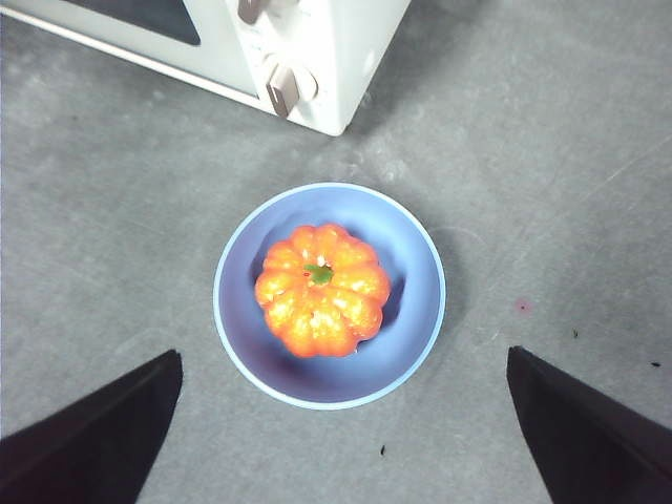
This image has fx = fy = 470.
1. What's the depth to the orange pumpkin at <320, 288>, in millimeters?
273
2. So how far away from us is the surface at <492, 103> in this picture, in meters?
0.374
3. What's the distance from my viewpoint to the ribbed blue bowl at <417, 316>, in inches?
11.7
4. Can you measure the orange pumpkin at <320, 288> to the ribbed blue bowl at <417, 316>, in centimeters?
6.7
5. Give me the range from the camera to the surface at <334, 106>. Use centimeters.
29.9
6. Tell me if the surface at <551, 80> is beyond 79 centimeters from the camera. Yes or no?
no
